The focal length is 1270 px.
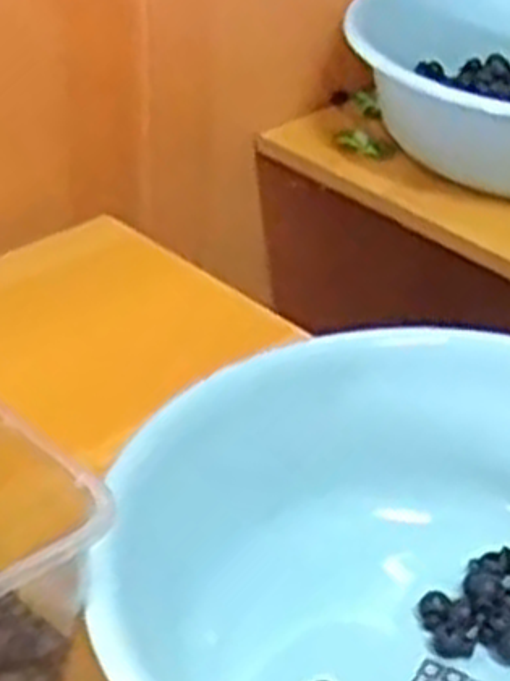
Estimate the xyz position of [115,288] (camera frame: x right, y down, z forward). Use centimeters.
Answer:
(-7.9, -2.9, 73.7)

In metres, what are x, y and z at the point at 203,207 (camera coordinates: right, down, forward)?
(-0.039, -0.101, 0.983)

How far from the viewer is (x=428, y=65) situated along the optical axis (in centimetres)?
105.9

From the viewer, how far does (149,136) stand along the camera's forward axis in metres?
0.923

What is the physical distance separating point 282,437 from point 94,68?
0.388 m

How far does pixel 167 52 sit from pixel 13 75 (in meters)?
0.125

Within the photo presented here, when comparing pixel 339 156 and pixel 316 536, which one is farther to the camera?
pixel 339 156

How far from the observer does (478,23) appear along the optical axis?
3.466 feet

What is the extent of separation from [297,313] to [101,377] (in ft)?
1.175

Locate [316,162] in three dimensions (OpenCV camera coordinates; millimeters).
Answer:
(48, -137, 977)

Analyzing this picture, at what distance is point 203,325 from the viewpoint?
757 mm

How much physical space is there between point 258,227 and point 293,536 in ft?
1.607

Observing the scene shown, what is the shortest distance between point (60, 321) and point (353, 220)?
345 mm

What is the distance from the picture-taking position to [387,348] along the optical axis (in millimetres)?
606

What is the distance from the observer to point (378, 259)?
101.5 centimetres

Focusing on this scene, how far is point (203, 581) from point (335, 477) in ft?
0.310

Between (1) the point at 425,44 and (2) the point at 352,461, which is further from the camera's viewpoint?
(1) the point at 425,44

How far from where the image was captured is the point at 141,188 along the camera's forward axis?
0.932 meters

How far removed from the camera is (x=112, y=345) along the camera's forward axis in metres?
0.737

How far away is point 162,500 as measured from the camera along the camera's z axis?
0.529 meters
